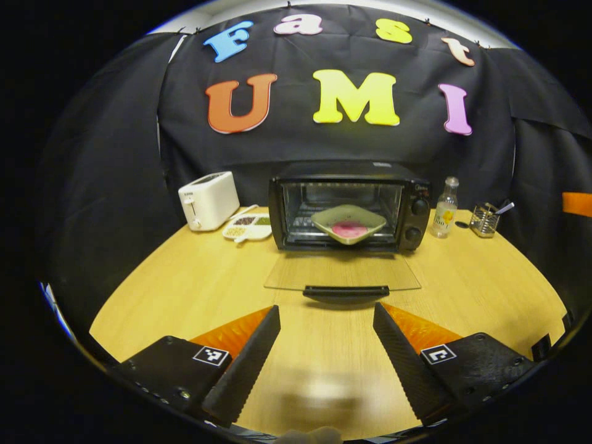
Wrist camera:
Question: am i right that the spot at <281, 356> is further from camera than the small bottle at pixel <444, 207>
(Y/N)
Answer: N

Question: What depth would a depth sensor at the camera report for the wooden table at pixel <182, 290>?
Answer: 0.359 meters

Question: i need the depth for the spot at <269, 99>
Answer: 0.662 meters

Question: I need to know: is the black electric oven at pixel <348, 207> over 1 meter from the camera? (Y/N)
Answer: N

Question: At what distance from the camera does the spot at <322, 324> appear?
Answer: 0.272 meters

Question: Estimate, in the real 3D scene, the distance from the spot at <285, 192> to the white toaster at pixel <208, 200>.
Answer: 0.275 meters

